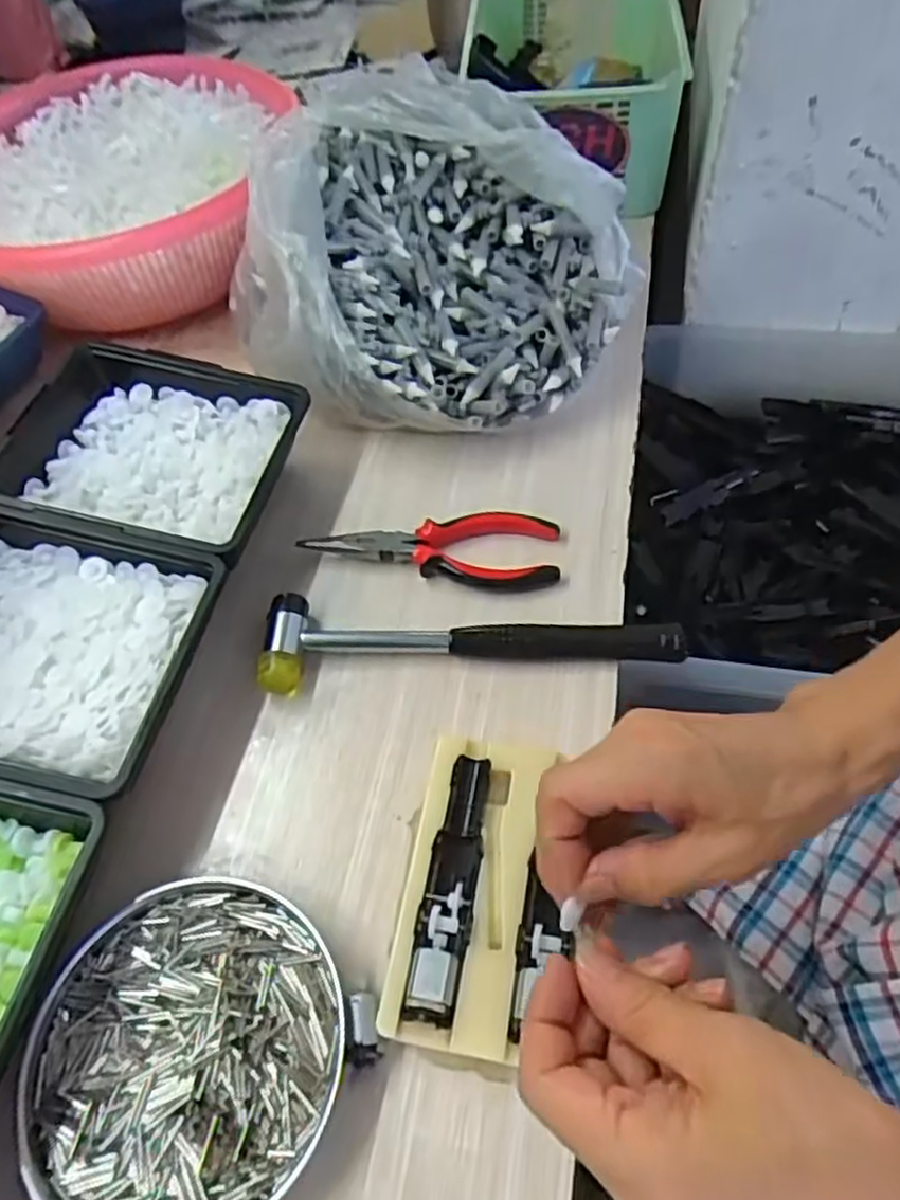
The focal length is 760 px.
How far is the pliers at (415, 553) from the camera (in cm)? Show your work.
Opposite edges: (296, 541), (558, 541)
True size parallel to the image plane: about 16.4 cm
Size in pixels = 558 - 296 = 262 px
Depth = focal length * true size / size in pixels = 760 * 16.4 / 262 = 47.6 cm
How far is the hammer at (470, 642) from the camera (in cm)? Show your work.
Opposite edges: (263, 642), (684, 642)
True size parallel to the image plane: about 24.4 cm
Size in pixels = 684 - 263 = 421 px
Depth = focal length * true size / size in pixels = 760 * 24.4 / 421 = 44.0 cm
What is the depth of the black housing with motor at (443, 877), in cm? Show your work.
Opposite edges: (472, 757), (423, 1024)
True size parallel to the image plane: about 12.7 cm
Size in pixels = sqrt((472 - 423)^2 + (1024 - 757)^2) = 271 px
Depth = focal length * true size / size in pixels = 760 * 12.7 / 271 = 35.6 cm
